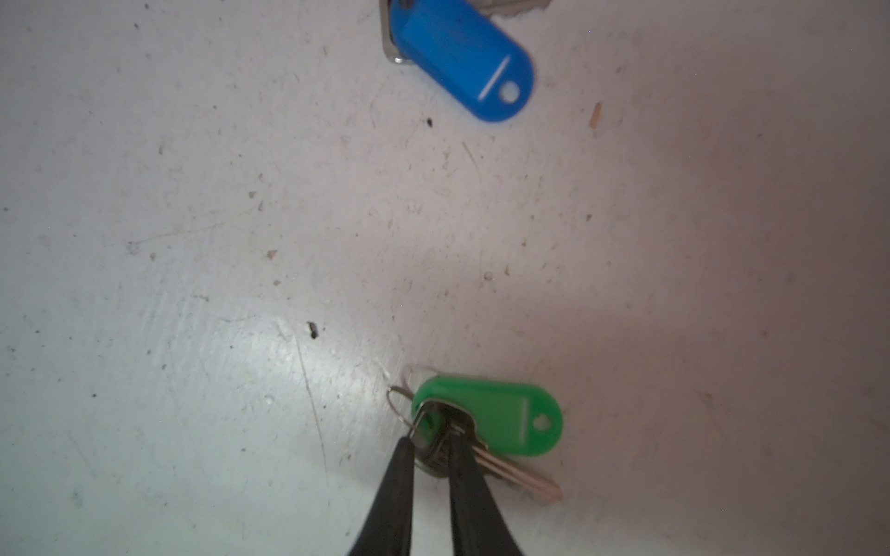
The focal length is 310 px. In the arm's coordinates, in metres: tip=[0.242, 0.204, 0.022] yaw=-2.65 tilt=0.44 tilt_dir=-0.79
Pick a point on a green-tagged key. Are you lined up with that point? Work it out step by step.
Green-tagged key: pixel (497, 413)
Going straight down, the gripper lands at: (427, 436)
Error right in the picture ≈ 0.023 m
Error up in the picture ≈ 0.009 m
Picture right, in the arm's axes = (cos(yaw), sin(yaw)) = (cos(-2.65), sin(-2.65)) = (-0.882, -0.472)
Picture up, in the arm's axes = (-sin(yaw), cos(yaw)) = (0.472, -0.882)
Move = error right × picture right + error up × picture up = 0.023 × (-0.882, -0.472) + 0.009 × (0.472, -0.882) = (-0.016, -0.019) m
Target = tip + move = (0.242, 0.204) + (-0.016, -0.019) = (0.226, 0.185) m
Distance to move = √((-0.016)² + (-0.019)²) = 0.025 m
Lined up (within 0.02 m)? 0.025 ≥ 0.02, so no
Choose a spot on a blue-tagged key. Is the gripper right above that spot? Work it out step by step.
Blue-tagged key: pixel (462, 52)
Going straight down, the gripper lands at: (427, 436)
Error right in the picture ≈ 0.012 m
Error up in the picture ≈ 0.113 m
Picture right, in the arm's axes = (cos(yaw), sin(yaw)) = (cos(-2.65), sin(-2.65)) = (-0.882, -0.472)
Picture up, in the arm's axes = (-sin(yaw), cos(yaw)) = (0.472, -0.882)
Move = error right × picture right + error up × picture up = 0.012 × (-0.882, -0.472) + 0.113 × (0.472, -0.882) = (0.043, -0.105) m
Target = tip + move = (0.242, 0.204) + (0.043, -0.105) = (0.285, 0.099) m
Distance to move = √(0.043² + (-0.105)²) = 0.113 m
Lined up (within 0.02 m)? 0.113 ≥ 0.02, so no
